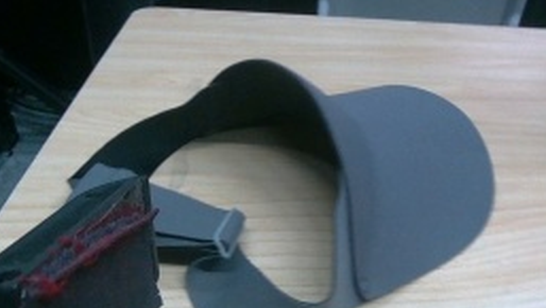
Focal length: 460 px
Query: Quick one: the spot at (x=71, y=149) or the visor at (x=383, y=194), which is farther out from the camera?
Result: The spot at (x=71, y=149).
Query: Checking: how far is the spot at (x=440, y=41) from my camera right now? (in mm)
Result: 490 mm.
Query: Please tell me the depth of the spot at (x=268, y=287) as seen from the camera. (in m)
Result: 0.165 m.
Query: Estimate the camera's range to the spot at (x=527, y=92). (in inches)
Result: 15.2 in.
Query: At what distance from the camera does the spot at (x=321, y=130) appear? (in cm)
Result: 29.4 cm.
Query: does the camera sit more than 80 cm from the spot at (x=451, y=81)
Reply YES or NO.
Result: NO.
